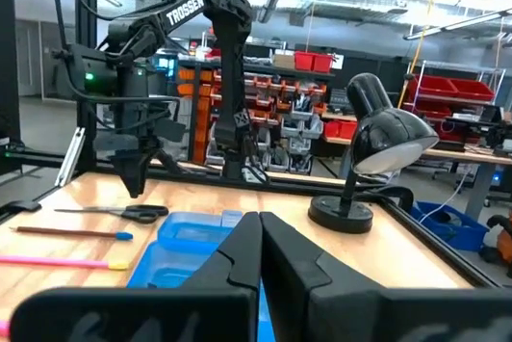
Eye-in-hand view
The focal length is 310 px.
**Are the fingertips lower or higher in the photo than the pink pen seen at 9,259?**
higher

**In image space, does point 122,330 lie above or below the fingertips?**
below

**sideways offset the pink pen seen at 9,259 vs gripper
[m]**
left: 0.285 m

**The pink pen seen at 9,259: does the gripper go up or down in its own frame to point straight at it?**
down

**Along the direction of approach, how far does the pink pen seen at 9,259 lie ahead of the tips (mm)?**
227 mm

